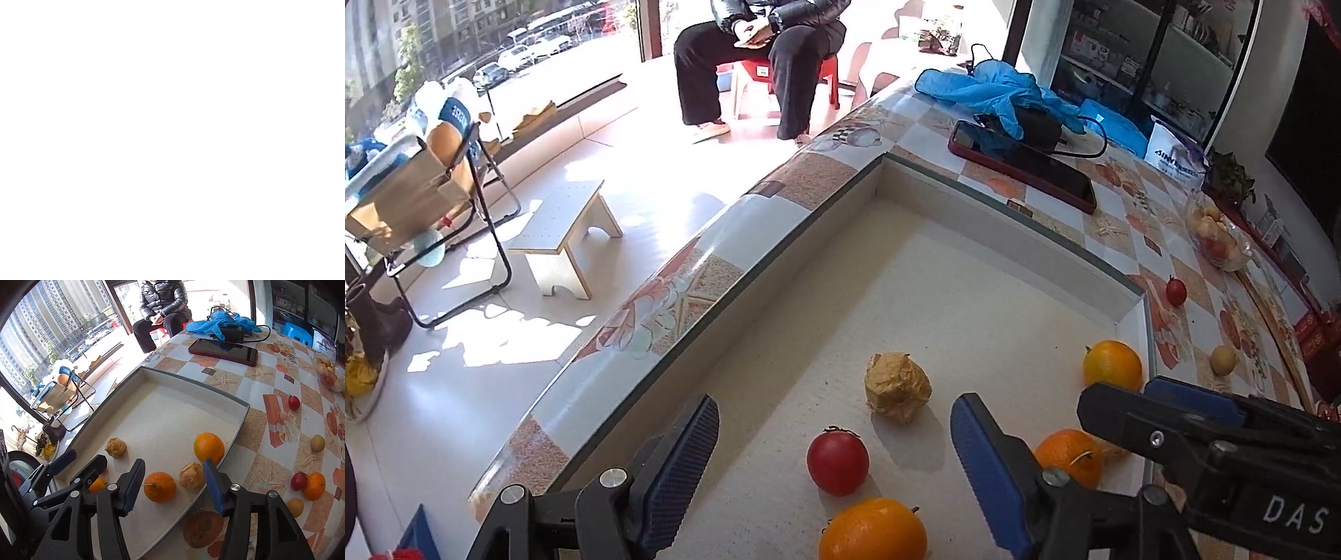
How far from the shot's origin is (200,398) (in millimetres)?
199

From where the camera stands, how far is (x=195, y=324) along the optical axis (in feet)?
1.022

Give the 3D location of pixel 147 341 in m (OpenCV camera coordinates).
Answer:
(-0.271, -0.885, 1.153)

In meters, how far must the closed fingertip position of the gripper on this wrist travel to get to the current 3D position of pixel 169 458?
0.040

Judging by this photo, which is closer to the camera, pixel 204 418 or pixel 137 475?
pixel 137 475

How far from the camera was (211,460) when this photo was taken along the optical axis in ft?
0.364

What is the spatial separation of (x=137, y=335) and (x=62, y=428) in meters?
1.315

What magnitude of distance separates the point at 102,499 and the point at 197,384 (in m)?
0.176

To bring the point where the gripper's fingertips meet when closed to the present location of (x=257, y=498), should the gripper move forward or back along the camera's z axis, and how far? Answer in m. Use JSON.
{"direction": "back", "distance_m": 0.063}

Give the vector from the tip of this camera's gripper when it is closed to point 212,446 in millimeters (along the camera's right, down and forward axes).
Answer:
(39, -17, 4)

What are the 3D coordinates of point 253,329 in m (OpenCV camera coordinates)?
(0.232, -0.286, 0.257)

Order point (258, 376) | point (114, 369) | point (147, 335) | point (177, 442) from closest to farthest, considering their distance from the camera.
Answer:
point (177, 442) < point (258, 376) < point (147, 335) < point (114, 369)

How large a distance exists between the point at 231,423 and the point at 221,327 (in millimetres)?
273

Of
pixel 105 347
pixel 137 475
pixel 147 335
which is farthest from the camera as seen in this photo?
pixel 105 347

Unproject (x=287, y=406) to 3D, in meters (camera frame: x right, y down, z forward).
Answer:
(0.188, -0.034, 0.158)

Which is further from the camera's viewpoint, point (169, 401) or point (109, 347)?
point (109, 347)

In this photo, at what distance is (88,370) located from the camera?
1332mm

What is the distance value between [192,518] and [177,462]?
74mm

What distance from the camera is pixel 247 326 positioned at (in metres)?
0.259

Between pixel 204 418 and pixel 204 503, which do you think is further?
pixel 204 418

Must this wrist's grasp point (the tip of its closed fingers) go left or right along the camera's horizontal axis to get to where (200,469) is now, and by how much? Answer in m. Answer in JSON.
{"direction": "right", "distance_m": 0.028}

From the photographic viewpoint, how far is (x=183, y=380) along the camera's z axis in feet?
0.637

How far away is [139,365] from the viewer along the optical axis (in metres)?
0.295

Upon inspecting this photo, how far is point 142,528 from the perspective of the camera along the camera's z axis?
12.7 centimetres

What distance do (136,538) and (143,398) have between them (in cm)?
22.4

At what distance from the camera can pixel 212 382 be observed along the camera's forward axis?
0.716 feet

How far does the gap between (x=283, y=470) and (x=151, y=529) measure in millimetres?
182
